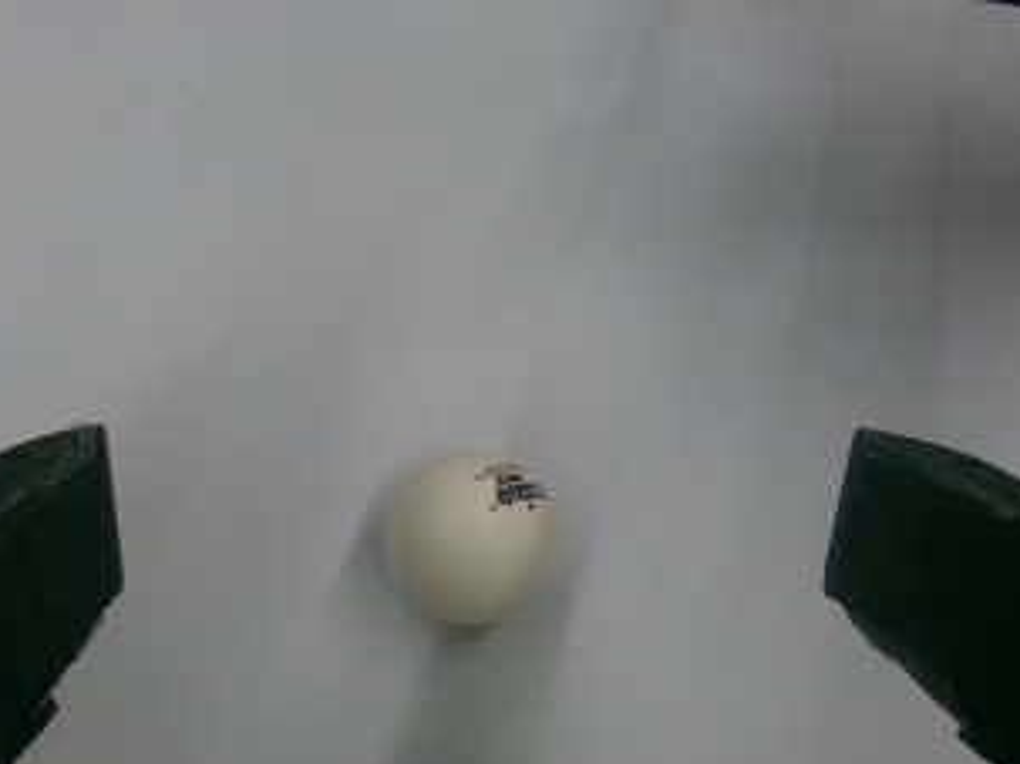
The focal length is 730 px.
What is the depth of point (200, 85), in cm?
28.9
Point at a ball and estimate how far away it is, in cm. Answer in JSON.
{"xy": [469, 540], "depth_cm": 15.5}
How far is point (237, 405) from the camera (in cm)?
21.7
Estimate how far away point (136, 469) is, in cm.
20.8
